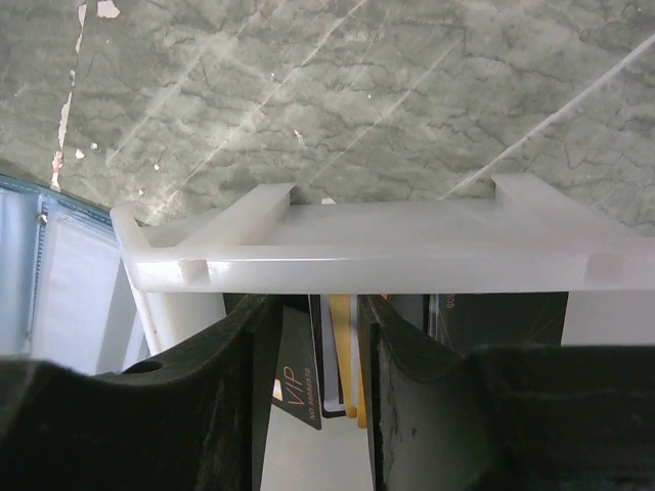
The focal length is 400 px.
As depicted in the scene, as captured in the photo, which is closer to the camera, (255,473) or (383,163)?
(255,473)

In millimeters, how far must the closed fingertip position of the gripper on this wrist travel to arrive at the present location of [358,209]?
33

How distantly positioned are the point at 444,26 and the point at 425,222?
0.225 ft

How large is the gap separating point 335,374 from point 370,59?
0.411 ft

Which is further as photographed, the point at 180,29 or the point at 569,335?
the point at 569,335

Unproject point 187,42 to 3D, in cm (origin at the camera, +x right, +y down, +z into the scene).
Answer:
(-5.6, -7.6, 15.1)

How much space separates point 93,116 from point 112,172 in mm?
24

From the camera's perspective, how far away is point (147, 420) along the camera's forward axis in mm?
48

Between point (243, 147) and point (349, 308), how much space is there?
0.077 m

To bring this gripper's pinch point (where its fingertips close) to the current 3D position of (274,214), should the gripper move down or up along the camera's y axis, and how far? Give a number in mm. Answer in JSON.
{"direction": "up", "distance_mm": 26}

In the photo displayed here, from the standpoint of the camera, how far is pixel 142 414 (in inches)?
1.83

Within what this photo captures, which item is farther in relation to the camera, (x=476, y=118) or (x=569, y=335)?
(x=569, y=335)

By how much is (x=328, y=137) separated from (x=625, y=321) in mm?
146

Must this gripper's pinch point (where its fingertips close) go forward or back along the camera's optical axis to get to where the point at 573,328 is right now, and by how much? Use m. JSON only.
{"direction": "forward", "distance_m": 0.022}

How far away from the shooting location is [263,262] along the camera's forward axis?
0.299ft

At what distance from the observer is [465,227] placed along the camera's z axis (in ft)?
0.416

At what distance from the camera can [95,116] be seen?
6.55 inches

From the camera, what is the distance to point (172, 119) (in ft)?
0.533

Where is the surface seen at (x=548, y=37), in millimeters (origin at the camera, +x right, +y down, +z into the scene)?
(72, -69, 135)

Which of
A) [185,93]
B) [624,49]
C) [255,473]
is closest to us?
[255,473]

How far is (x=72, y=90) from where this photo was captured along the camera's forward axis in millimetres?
164

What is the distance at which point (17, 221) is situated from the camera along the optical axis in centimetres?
17.9

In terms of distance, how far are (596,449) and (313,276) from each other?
0.067 m

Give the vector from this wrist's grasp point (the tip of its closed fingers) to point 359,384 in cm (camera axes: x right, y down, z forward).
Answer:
(1.3, 4.3, 1.9)

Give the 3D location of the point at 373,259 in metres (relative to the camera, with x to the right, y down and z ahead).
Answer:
(0.008, 0.004, 0.087)

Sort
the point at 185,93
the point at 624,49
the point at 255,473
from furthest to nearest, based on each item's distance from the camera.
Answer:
the point at 185,93 → the point at 624,49 → the point at 255,473

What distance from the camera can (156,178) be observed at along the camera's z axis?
17.3 centimetres
